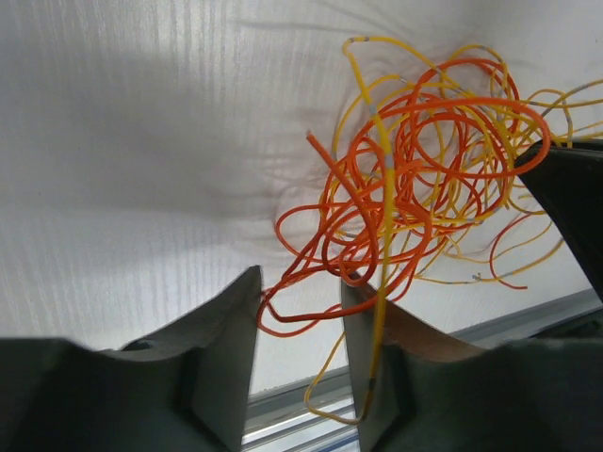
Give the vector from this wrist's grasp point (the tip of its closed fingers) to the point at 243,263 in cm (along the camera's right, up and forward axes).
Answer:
(-2.5, 0.3, 1.7)

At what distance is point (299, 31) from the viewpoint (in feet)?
0.42

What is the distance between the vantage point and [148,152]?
0.12 metres

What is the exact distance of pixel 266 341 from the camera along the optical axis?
0.660 ft

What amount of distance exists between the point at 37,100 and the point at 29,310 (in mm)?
76

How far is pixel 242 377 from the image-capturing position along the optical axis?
0.10m

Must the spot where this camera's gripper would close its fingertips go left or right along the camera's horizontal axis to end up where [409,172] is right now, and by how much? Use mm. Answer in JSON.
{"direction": "right", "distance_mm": 48}

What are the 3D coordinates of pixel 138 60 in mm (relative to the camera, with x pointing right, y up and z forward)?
(-50, 51, 110)

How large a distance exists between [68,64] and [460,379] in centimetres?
12.2

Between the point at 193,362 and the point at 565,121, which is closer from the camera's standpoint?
the point at 193,362

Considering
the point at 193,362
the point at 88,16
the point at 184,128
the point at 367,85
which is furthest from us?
the point at 367,85

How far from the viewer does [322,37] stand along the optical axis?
13.2 centimetres

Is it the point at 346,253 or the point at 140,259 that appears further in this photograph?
the point at 346,253

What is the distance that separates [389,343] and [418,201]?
0.455ft

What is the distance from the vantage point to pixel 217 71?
4.78 inches

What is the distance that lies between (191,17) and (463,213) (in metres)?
0.17

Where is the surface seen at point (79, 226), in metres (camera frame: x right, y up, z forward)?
(-0.077, 0.002, 0.126)

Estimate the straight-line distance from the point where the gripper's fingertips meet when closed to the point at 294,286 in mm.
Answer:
41

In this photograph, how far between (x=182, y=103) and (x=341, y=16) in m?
0.06

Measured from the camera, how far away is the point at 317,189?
0.541 ft

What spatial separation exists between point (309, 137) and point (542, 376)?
12.6cm

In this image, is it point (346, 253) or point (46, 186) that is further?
point (346, 253)

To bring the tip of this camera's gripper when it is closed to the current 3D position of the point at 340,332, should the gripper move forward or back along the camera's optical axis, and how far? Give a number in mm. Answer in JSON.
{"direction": "forward", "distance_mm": 81}

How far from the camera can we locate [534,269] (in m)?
0.32

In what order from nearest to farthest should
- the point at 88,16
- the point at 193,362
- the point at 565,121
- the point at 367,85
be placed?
the point at 193,362, the point at 88,16, the point at 367,85, the point at 565,121

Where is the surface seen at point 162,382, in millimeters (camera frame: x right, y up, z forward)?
(-18, -20, 48)

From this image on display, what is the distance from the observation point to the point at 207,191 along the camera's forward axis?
142mm
